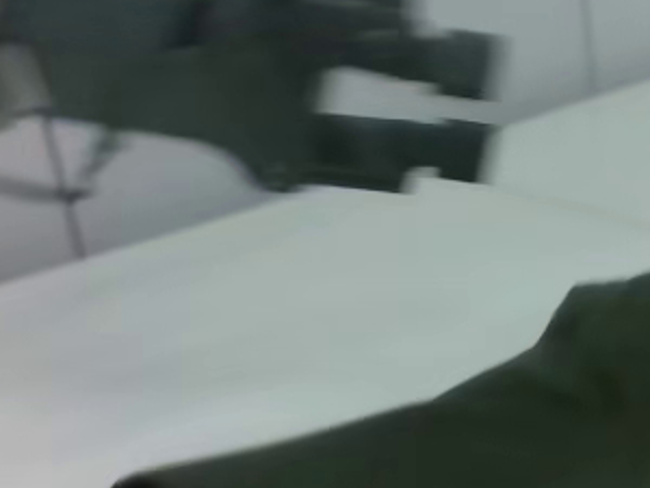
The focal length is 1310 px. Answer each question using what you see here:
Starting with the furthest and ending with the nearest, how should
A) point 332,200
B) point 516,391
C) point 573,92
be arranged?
point 573,92
point 332,200
point 516,391

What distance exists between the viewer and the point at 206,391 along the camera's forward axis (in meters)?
0.559

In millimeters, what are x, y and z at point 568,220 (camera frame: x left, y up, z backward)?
(-128, 13, -683)

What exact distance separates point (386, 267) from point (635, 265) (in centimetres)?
13.1

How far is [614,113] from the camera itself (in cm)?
88.7

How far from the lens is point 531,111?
3.095ft

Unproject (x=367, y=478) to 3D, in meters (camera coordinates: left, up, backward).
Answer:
(-0.014, -0.078, -0.436)

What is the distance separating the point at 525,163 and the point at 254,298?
0.228 meters

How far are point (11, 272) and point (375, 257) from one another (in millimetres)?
240

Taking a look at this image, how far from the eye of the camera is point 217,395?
0.552m

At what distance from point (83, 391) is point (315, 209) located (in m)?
0.247

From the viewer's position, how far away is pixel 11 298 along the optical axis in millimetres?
738

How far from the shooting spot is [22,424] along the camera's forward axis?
566 millimetres

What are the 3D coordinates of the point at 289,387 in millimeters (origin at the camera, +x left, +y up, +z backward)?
(15, -59, -544)

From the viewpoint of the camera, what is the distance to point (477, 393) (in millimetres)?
478

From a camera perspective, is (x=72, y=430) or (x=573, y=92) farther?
(x=573, y=92)

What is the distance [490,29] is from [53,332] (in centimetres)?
39.7

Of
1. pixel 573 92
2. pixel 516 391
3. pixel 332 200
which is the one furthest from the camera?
pixel 573 92

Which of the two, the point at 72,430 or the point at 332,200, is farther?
the point at 332,200

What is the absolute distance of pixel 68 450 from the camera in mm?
532

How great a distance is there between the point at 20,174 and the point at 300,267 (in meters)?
0.205

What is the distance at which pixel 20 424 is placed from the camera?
0.566 m

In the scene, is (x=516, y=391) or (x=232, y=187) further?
(x=232, y=187)
